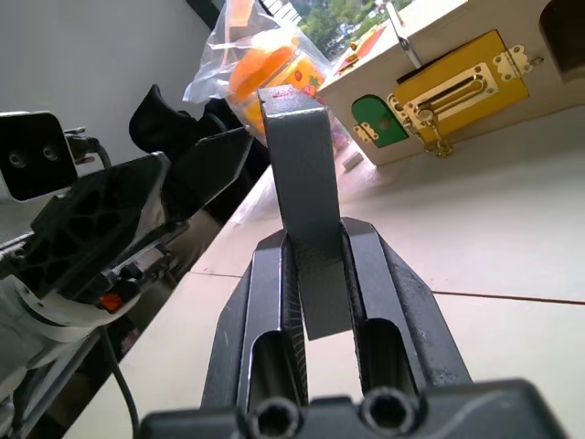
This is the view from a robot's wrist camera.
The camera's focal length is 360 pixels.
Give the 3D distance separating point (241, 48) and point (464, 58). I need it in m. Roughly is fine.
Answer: Roughly 0.37 m in a straight line.
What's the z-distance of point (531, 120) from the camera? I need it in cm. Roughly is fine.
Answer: Depth: 31 cm.
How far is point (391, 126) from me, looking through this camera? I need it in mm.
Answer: Its depth is about 373 mm.
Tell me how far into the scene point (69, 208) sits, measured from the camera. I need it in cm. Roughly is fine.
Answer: Maybe 14 cm.
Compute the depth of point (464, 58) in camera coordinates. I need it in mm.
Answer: Roughly 288 mm from the viewpoint.
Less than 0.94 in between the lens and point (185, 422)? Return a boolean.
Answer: false
